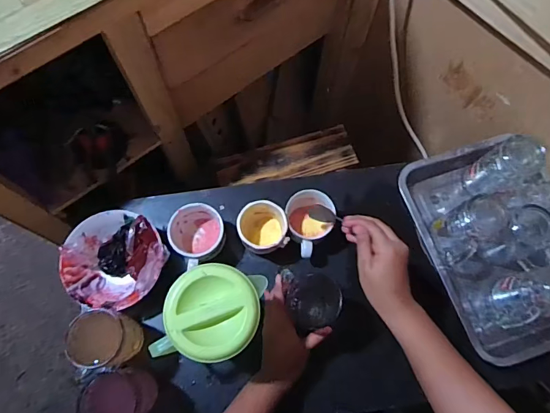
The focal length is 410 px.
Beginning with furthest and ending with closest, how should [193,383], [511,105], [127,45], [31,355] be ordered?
1. [31,355]
2. [511,105]
3. [193,383]
4. [127,45]

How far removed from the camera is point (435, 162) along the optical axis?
715 mm

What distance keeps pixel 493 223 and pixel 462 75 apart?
0.313 m

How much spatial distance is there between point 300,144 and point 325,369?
456 mm

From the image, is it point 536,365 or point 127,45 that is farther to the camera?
point 536,365

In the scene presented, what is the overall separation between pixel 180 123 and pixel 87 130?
16.8 cm

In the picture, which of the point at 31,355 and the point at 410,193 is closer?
the point at 410,193

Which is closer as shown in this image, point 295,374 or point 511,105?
point 295,374

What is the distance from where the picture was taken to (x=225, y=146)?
3.289ft

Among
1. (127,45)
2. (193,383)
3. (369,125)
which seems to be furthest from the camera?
(369,125)

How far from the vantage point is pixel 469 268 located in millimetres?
712

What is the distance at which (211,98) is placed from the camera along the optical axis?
31.21 inches

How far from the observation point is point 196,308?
1.554ft

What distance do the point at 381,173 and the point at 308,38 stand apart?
33.6 centimetres

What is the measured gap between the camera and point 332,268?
683mm

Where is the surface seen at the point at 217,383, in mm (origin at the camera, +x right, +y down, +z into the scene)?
(-92, 282, 647)

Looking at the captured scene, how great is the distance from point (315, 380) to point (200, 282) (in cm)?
29.3

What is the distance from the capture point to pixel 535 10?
551mm

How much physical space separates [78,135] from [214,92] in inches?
10.29

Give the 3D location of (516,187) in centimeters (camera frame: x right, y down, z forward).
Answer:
(38.6, -3.1, 64.8)

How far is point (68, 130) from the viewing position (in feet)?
2.362

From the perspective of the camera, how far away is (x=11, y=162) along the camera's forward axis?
65.2 centimetres

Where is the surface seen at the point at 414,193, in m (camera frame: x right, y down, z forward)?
(0.246, -0.022, 0.716)
